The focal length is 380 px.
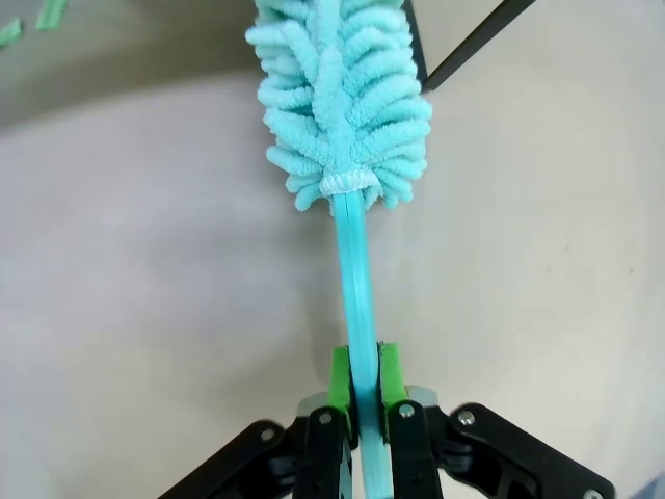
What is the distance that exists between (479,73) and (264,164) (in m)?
0.149

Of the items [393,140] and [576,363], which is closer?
[393,140]

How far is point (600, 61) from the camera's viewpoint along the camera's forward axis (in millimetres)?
234

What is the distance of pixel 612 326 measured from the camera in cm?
24.1

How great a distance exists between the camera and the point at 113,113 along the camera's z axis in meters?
0.175

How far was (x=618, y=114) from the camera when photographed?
9.37 inches

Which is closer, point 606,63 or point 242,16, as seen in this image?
point 242,16

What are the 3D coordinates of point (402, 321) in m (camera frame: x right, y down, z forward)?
(0.037, 0.037, 0.207)

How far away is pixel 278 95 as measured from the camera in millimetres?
116

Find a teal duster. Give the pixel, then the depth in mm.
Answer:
[343, 115], 115 mm

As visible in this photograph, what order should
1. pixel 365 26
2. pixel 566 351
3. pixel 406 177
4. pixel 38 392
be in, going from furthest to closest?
pixel 566 351 > pixel 38 392 > pixel 406 177 > pixel 365 26

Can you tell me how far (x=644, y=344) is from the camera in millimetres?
253

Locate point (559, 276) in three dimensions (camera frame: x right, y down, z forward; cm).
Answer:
(15.2, 1.4, 22.7)

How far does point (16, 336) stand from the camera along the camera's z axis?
0.544 feet

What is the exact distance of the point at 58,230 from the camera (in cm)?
17.1

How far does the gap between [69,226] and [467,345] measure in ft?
0.795

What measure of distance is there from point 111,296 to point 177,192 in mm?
67

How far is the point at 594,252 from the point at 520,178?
88 millimetres
